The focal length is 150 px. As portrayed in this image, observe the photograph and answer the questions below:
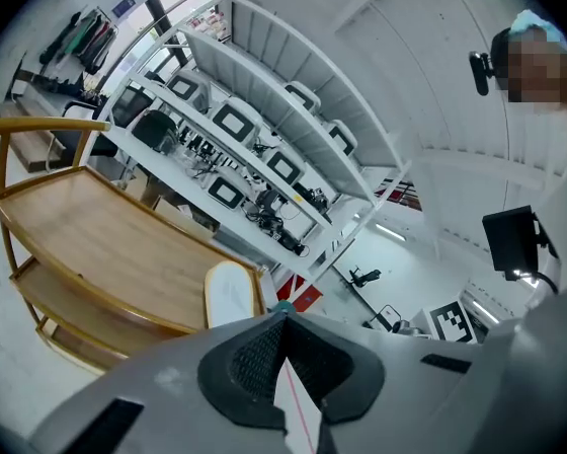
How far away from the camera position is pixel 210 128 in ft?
2.341

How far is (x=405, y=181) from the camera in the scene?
3892 mm

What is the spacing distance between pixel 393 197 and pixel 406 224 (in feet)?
3.023

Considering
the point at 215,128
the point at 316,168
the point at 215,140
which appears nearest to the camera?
the point at 215,128

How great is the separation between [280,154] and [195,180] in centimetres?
64.1

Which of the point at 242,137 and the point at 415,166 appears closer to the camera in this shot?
the point at 242,137

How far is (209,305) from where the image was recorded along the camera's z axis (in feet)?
0.787

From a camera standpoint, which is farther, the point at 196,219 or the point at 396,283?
the point at 396,283

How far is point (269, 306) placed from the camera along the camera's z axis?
123.8 cm

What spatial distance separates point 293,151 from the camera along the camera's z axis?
105.5 centimetres

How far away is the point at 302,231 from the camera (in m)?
1.775

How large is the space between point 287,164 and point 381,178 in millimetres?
1213

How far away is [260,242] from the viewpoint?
1.069 meters

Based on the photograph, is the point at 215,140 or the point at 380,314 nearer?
the point at 215,140

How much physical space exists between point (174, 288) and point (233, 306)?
12.2cm

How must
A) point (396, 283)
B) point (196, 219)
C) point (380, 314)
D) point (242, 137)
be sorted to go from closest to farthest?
point (242, 137) < point (196, 219) < point (380, 314) < point (396, 283)

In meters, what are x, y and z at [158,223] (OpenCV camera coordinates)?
(-0.338, -0.015, 0.348)

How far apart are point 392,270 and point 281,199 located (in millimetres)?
4156

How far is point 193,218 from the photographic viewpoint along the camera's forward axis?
1016 mm

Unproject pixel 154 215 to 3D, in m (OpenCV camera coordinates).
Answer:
(-0.353, -0.037, 0.348)

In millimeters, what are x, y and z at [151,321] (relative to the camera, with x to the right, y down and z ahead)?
(-189, 131, 154)

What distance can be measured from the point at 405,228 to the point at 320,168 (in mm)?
4125

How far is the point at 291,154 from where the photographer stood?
41.09 inches
